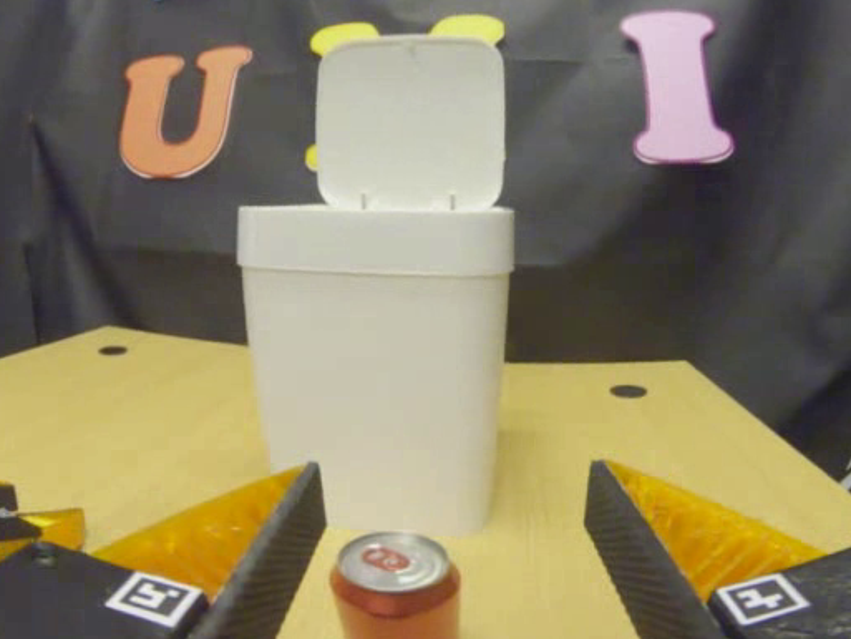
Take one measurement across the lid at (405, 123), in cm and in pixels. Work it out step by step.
Physical span ≈ 19.7 cm
Opposite edges: (316, 123), (505, 123)
Apparent span = 505 - 316 = 189 px
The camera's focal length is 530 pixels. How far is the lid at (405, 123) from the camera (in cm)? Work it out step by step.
Distance = focal length * physical span / apparent span = 530 * 19.7 / 189 = 55.2 cm
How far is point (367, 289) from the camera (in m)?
0.351
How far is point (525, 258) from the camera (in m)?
0.856
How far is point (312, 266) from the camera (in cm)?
35.1
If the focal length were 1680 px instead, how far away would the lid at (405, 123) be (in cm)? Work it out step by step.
Distance = focal length * physical span / apparent span = 1680 * 19.7 / 189 = 175.1 cm
